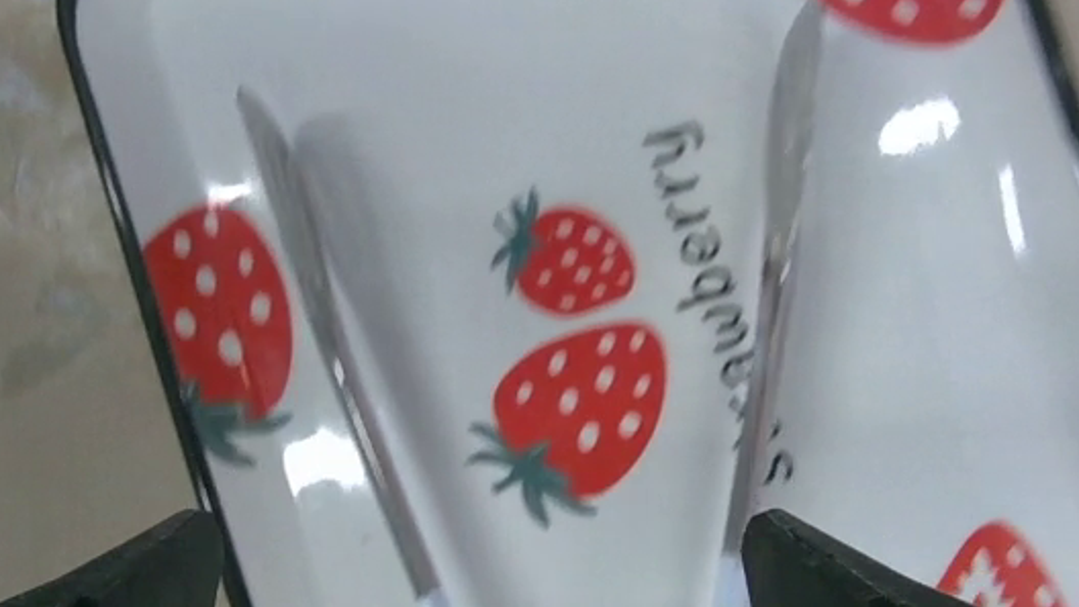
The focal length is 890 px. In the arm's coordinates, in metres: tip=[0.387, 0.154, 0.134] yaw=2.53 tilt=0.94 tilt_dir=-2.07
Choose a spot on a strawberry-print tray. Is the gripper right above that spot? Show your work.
Strawberry-print tray: pixel (513, 76)
Spot straight below the gripper: (543, 502)
Gap right in the image ≈ -0.008 m
Gap up in the image ≈ 0.126 m
Image right, in the arm's axes = (cos(yaw), sin(yaw)) = (cos(2.53), sin(2.53)) = (-0.819, 0.574)
Image up, in the arm's axes = (-sin(yaw), cos(yaw)) = (-0.574, -0.819)
Move = gap right * image right + gap up * image up = -0.008 * (-0.819, 0.574) + 0.126 * (-0.574, -0.819) = (-0.066, -0.108) m
Target = tip + move = (0.387, 0.154) + (-0.066, -0.108) = (0.321, 0.046) m
Length of the move = sqrt((-0.066)^2 + (-0.108)^2) = 0.127 m
Lined up (within 0.02 m)? 0.127 >= 0.02, so no
